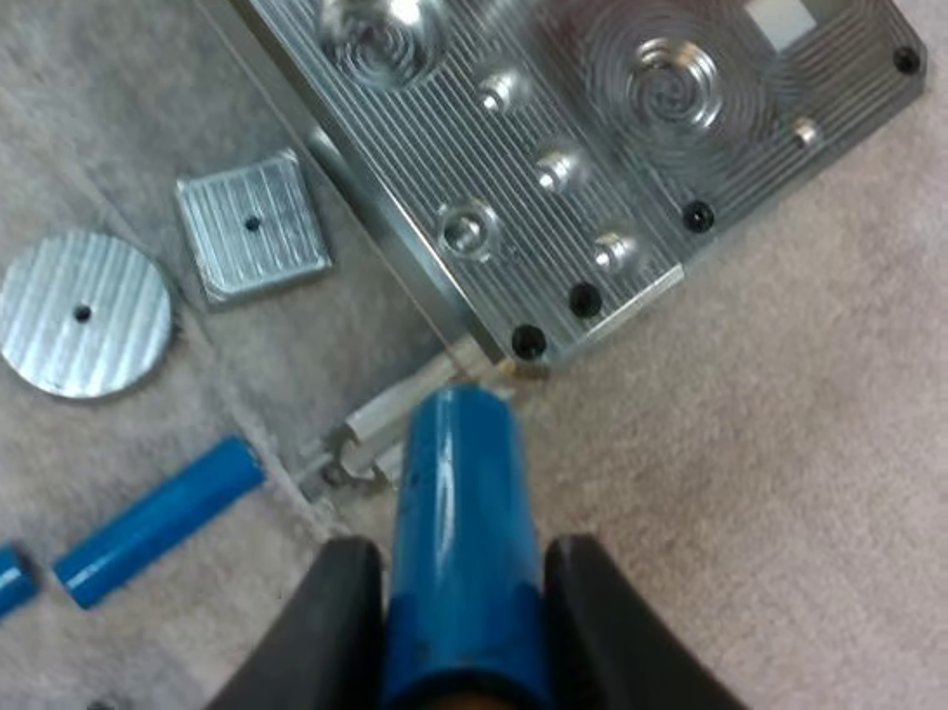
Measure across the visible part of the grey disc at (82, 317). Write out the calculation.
Physical size ≈ 4.9 cm
Edges: (82, 233), (82, 398)
Size in pixels = 398 - 233 = 165 px
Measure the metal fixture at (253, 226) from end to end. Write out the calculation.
Physical size ≈ 3.8 cm
Edges: (192, 246), (311, 209)
Size in pixels = √((311 - 192)² + (246 - 209)²) = 125 px
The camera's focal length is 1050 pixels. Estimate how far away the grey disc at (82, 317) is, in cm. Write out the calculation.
Distance from the camera = focal length · physical size / size in pixels = 1050 · 4.9 / 165 = 31.2 cm
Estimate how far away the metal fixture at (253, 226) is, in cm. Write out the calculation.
Distance from the camera = focal length · physical size / size in pixels = 1050 · 3.8 / 125 = 31.9 cm
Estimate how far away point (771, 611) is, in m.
0.365
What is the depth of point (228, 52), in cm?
36.1
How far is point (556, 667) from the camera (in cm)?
9.3
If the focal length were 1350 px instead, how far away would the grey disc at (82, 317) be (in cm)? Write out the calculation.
Distance from the camera = focal length · physical size / size in pixels = 1350 · 4.9 / 165 = 40.1 cm
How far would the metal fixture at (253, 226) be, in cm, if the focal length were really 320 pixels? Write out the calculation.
Distance from the camera = focal length · physical size / size in pixels = 320 · 3.8 / 125 = 9.7 cm
